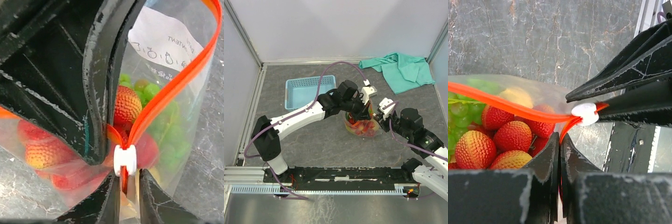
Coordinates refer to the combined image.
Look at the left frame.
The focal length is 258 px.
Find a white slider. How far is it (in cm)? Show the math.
Position in the image: (125, 160)
Edge pixels: (113, 160), (136, 160)
Span in pixels = 136 - 113 = 23 px
Physical span: about 1.3 cm
Distance = focal length * physical span / span in pixels = 258 * 1.3 / 23 = 14.6 cm
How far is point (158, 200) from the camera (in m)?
0.10
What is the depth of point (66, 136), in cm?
14.8
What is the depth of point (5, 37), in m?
0.09
